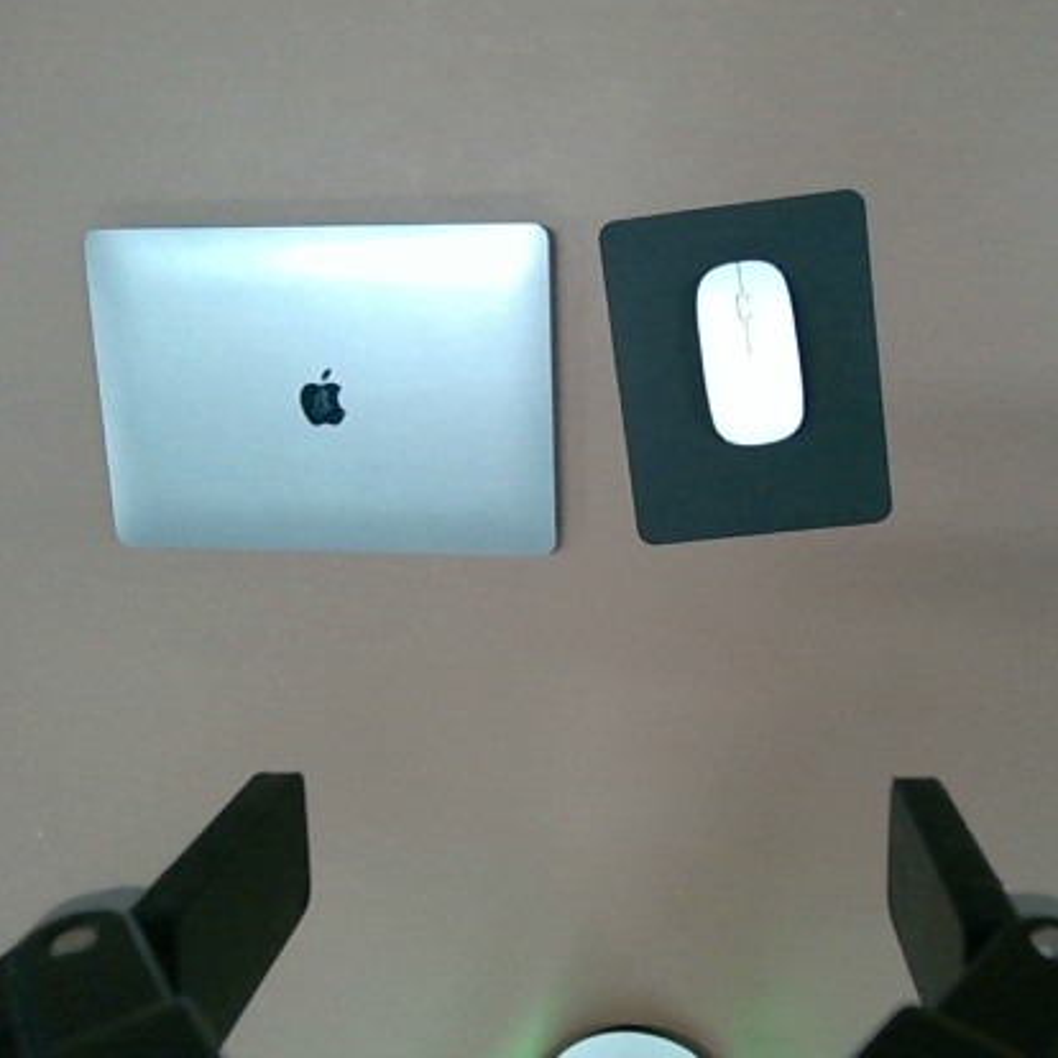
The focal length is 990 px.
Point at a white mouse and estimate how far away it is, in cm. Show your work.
Pixel: (744, 305)
Opposite edges: (737, 261), (762, 444)
Span in pixels = √((762 − 737)² + (444 − 261)²) = 185 px
True span ≈ 11.3 cm
Distance = focal length × true span / span in pixels = 990 × 11.3 / 185 = 60.5 cm
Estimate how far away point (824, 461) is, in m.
0.63
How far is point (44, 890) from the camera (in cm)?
73.8
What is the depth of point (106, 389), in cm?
65.5
